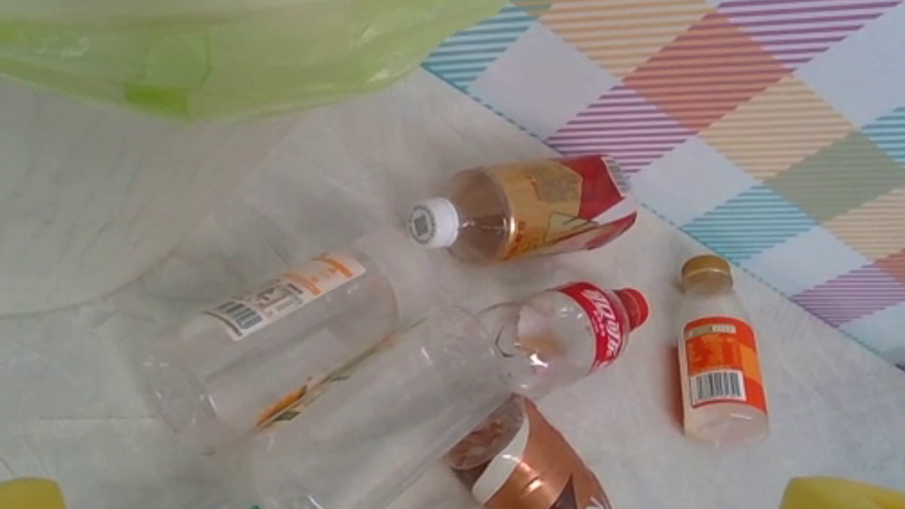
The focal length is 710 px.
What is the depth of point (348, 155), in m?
0.464
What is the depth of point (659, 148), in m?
0.604
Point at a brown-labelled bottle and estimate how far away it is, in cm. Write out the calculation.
Location: (508, 211)
Edge pixels: (515, 164), (527, 255)
Size in the image = sqrt((527 - 515)^2 + (255 - 164)^2) = 92 px
True size ≈ 5.9 cm
Depth = focal length * true size / size in the image = 710 * 5.9 / 92 = 45.5 cm
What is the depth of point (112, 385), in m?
0.322
